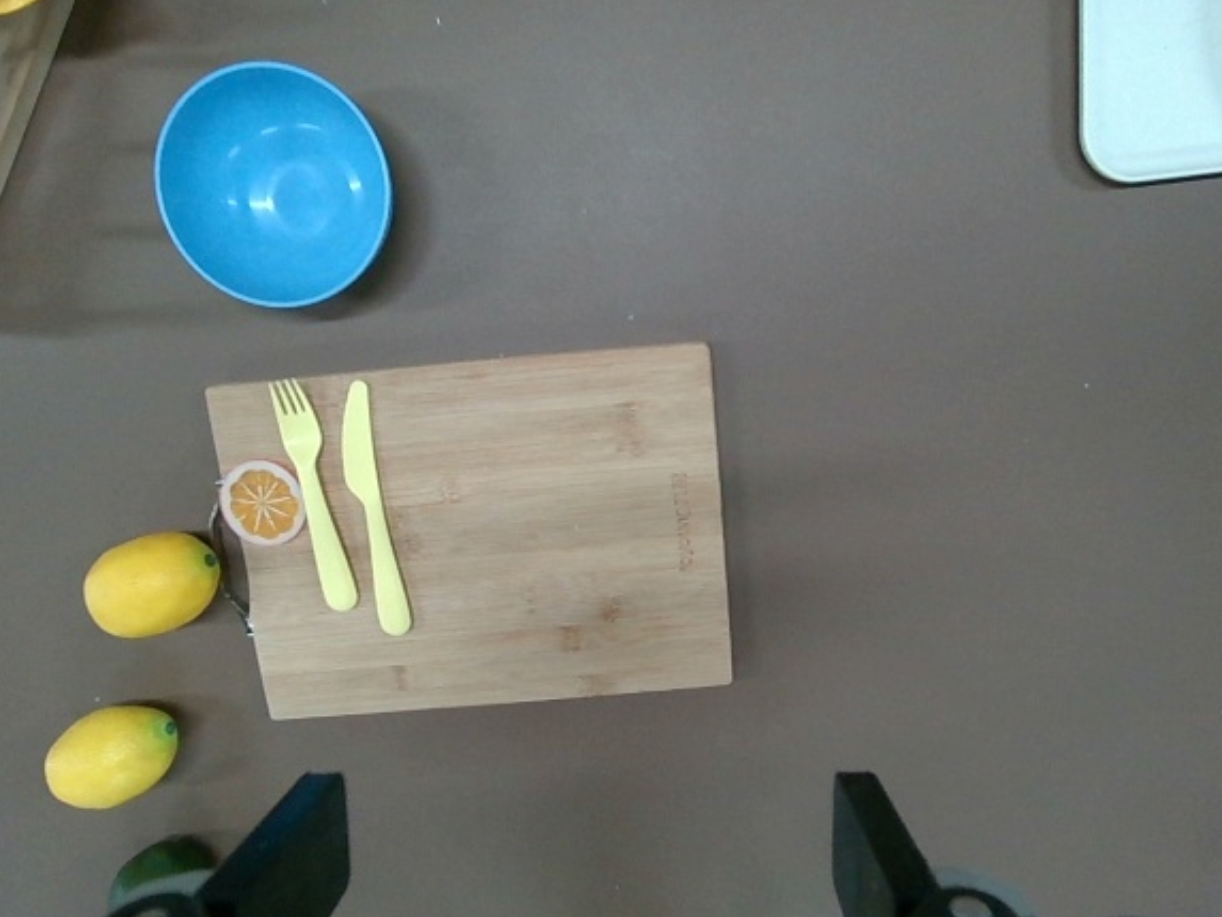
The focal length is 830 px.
Accounting for perspective, the smaller of the orange seen at (261, 495) and the wooden cutting board seen at (549, 480) is the orange.
To get the yellow knife seen at (361, 459) to the position of the wooden cutting board seen at (549, 480), move it in camera terms 12 centimetres to the right, 1 centimetre down and 0 centimetres forward.
For the wooden cutting board seen at (549, 480) to get to the orange seen at (261, 495), it must be dragged across the image to the left.
